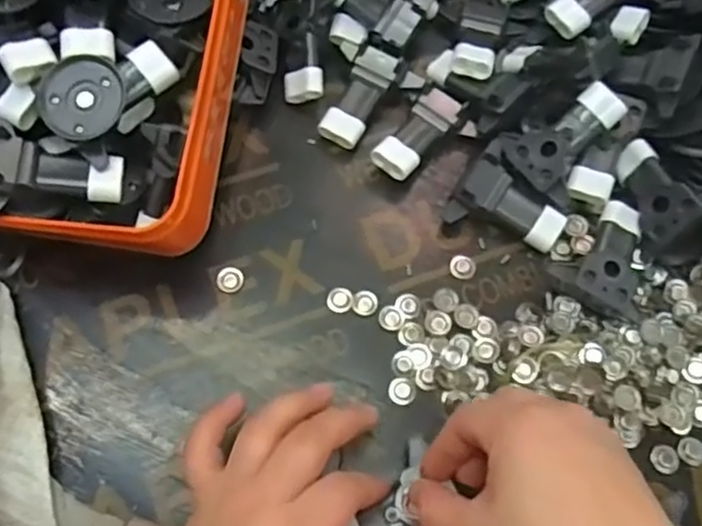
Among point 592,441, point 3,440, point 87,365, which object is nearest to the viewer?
point 592,441

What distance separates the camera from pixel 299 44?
44.3 centimetres

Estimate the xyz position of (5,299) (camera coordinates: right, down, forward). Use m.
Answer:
(-0.191, 0.020, 0.390)

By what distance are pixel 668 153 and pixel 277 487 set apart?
0.974 feet

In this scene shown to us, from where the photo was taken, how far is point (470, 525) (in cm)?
27.4

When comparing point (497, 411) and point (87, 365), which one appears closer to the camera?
point (497, 411)

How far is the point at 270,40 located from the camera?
1.457 feet

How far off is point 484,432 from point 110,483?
0.652 feet

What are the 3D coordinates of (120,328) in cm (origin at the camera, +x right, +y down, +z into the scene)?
(-12.8, 3.7, 39.1)

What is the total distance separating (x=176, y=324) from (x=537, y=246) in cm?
21.1

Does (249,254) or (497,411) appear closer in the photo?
(497,411)

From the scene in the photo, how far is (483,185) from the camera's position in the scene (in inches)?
16.17

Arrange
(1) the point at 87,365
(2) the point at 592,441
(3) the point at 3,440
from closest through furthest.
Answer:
(2) the point at 592,441
(3) the point at 3,440
(1) the point at 87,365

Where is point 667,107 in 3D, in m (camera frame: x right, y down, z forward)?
(0.181, -0.089, 0.407)

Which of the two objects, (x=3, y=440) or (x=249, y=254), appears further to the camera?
(x=249, y=254)

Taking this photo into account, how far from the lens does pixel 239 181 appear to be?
17.06 inches

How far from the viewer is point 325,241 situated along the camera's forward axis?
41.4cm

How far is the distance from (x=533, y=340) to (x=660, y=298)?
8.0cm

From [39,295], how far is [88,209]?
70 mm

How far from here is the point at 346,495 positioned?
308 millimetres

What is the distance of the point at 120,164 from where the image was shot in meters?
0.36

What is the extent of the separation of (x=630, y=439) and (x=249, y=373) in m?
0.21

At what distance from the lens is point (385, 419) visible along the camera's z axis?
1.241ft
